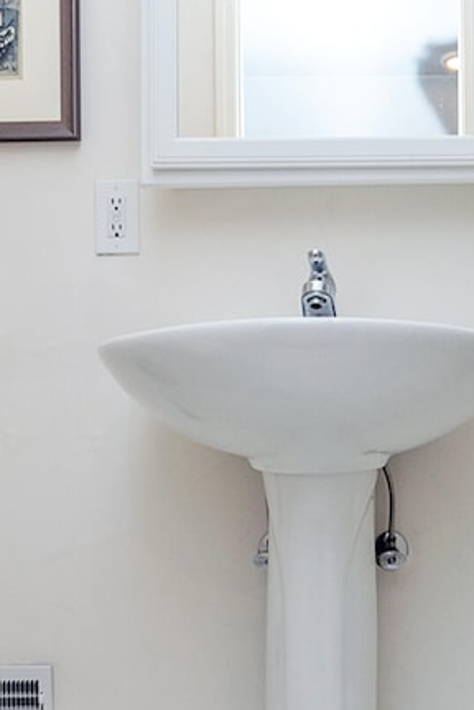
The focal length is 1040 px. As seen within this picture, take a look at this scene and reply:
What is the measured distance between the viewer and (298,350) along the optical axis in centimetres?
111

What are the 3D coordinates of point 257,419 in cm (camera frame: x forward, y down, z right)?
(117, 7, 2)

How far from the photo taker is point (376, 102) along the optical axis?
150 centimetres

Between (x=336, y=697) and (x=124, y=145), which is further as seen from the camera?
(x=124, y=145)

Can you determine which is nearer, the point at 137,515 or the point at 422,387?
the point at 422,387

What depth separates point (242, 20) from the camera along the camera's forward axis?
1525 millimetres

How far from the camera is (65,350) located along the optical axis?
5.27ft

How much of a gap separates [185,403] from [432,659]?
640 millimetres

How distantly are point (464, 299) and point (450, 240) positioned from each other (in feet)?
0.30

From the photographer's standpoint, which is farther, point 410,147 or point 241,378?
point 410,147

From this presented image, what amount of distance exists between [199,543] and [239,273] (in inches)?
16.2

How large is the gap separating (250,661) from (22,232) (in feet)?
2.42

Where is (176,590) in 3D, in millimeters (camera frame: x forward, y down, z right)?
(1594, 357, -89)

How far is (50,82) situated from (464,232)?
0.66 metres

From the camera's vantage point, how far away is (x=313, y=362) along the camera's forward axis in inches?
43.7

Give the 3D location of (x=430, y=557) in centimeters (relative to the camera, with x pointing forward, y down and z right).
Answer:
(155, 31, 29)

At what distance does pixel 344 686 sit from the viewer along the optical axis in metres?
1.29

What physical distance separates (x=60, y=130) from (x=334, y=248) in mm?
446

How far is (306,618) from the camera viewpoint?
4.23 feet

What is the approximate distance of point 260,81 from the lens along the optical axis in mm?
1515

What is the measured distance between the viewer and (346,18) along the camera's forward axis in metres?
1.51
